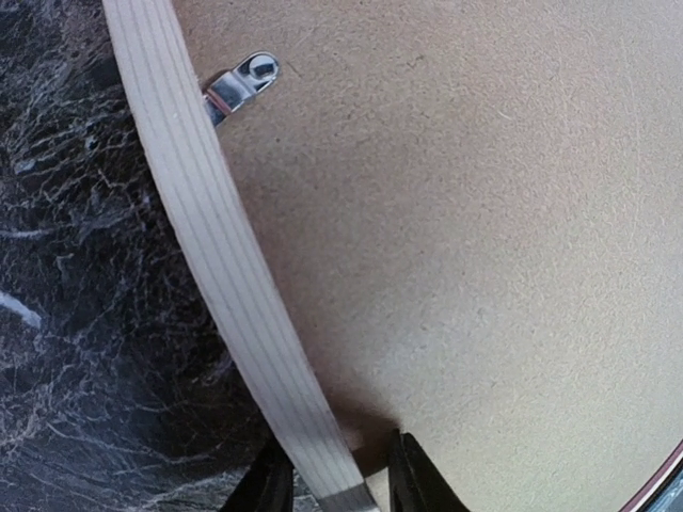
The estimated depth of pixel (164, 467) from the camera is 0.09 m.
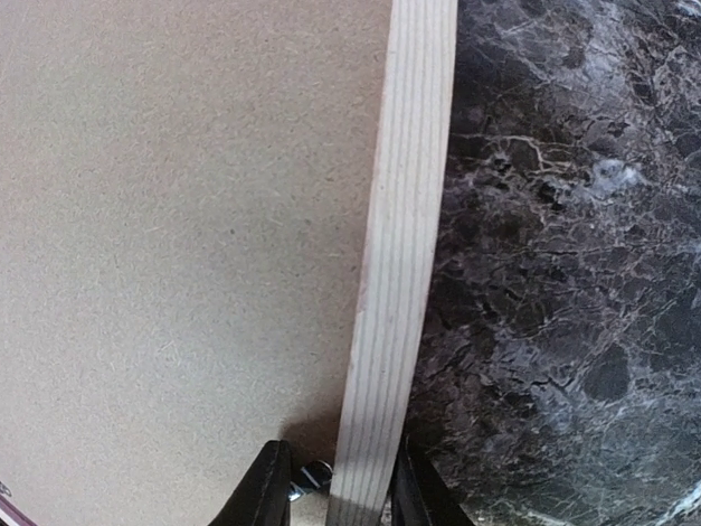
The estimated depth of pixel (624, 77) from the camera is 0.08 m.
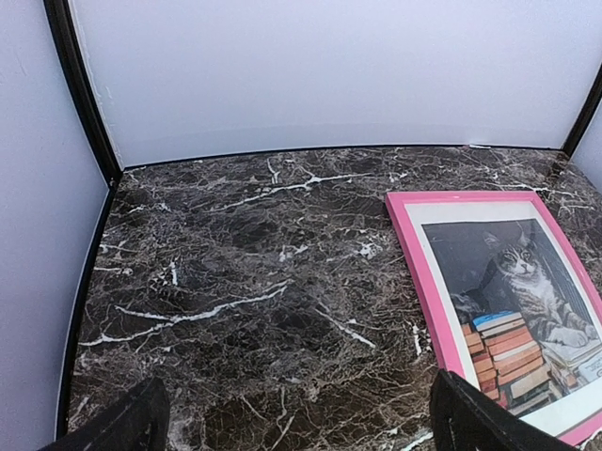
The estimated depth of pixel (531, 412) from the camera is 0.26 m.
